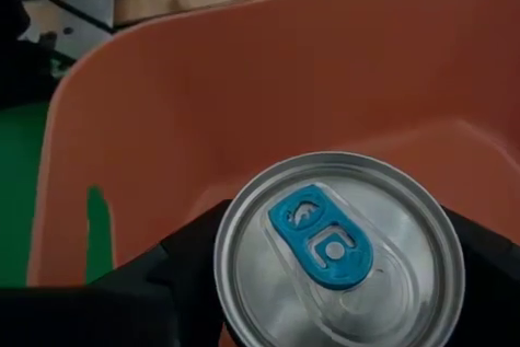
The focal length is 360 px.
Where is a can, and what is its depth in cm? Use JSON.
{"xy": [338, 259], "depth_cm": 6.8}
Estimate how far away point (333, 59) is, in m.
0.197
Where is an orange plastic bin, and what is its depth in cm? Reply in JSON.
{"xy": [426, 69], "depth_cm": 22.4}
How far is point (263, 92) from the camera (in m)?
0.198
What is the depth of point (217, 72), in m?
0.178
